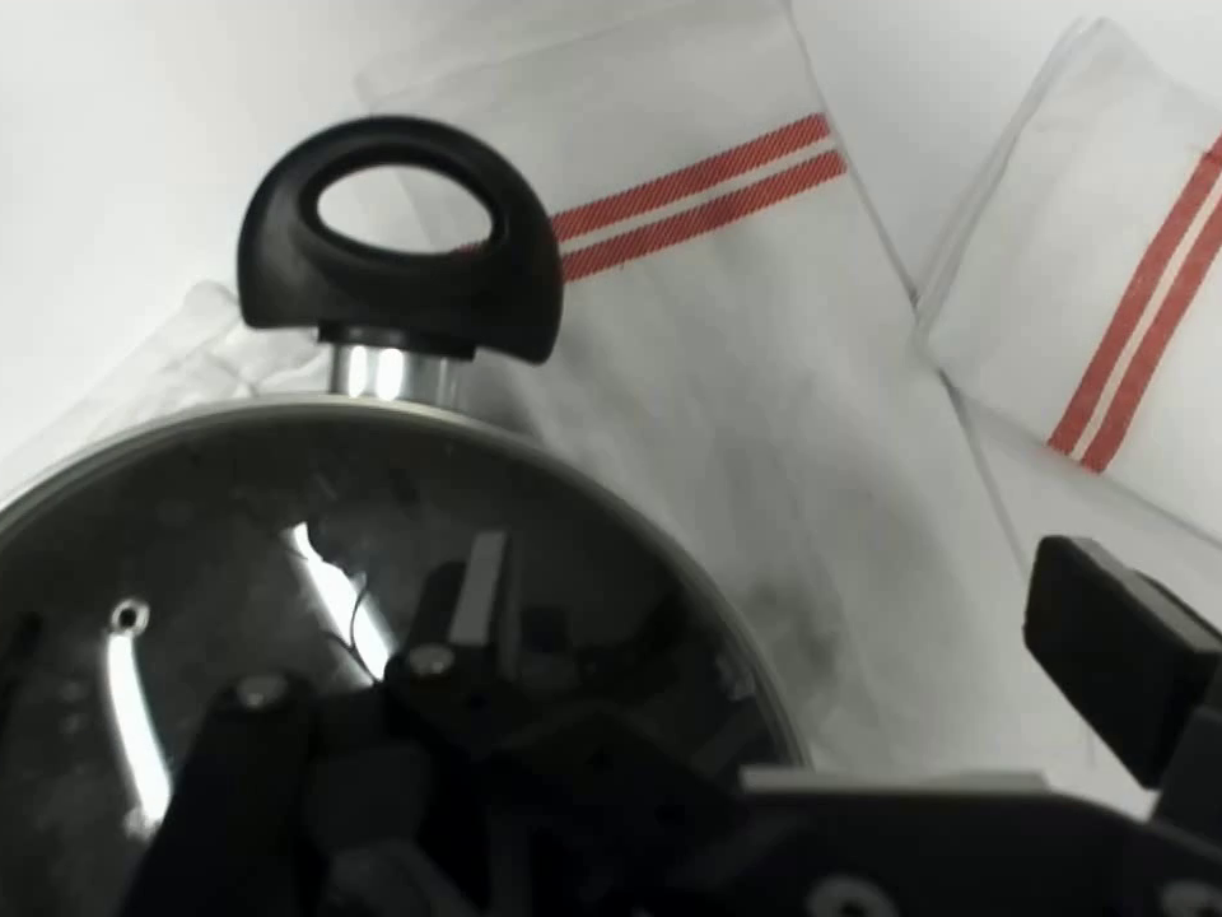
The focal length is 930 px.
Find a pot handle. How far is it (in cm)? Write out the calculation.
Position in the image: (460, 301)
Endpoints: (247, 214), (558, 253)
Size in the image = sqrt((558 - 247)^2 + (253 - 214)^2) = 313 px
Physical size: about 7.6 cm
Distance from the camera = focal length * physical size / size in the image = 930 * 7.6 / 313 = 22.6 cm
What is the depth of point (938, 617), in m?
0.35
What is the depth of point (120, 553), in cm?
22.3
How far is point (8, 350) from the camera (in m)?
0.34
